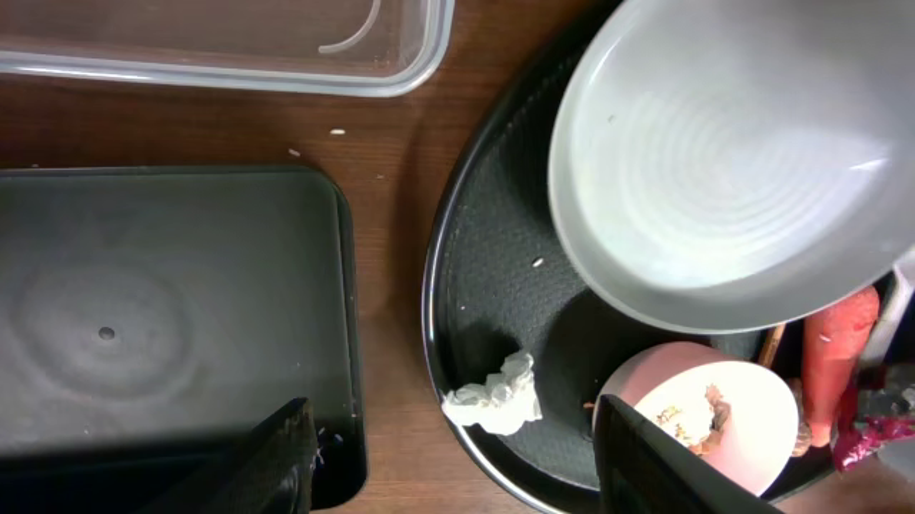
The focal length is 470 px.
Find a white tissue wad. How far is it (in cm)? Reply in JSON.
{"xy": [501, 404], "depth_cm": 25.9}
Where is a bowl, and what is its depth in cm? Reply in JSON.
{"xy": [668, 373], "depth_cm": 25.5}
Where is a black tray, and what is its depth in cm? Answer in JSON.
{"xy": [509, 300], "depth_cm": 26.9}
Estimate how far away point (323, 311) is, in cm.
25.7
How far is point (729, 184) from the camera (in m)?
0.264
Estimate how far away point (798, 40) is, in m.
0.241
